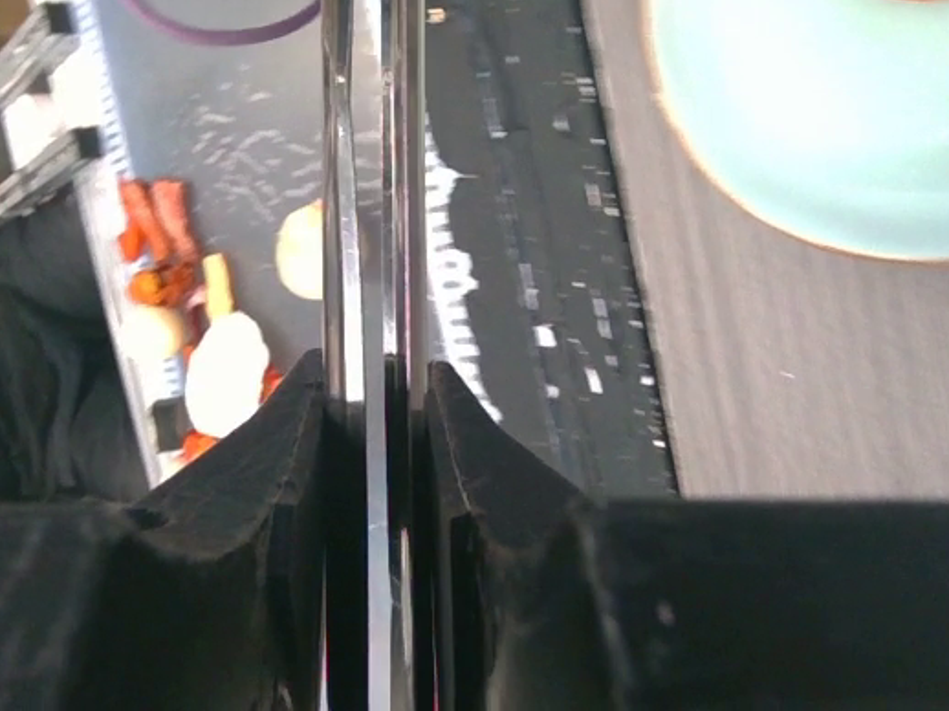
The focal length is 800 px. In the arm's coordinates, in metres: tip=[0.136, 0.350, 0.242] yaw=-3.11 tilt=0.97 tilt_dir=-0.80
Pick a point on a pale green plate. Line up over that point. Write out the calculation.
Pale green plate: pixel (913, 129)
Where the gripper would land: (797, 235)
Error right in the picture ≈ 0.036 m
Error up in the picture ≈ 0.043 m
Picture right, in the arm's axes = (cos(yaw), sin(yaw)) = (cos(-3.11), sin(-3.11)) = (-1.000, -0.032)
Picture up, in the arm's axes = (-sin(yaw), cos(yaw)) = (0.032, -1.000)
Move = error right × picture right + error up × picture up = 0.036 × (-1.000, -0.032) + 0.043 × (0.032, -1.000) = (-0.035, -0.044) m
Target = tip + move = (0.136, 0.350) + (-0.035, -0.044) = (0.101, 0.306) m
Length of the move = √((-0.035)² + (-0.044)²) = 0.056 m
Lined up to begin with (within 0.02 m)? 0.056 ≥ 0.02, so no
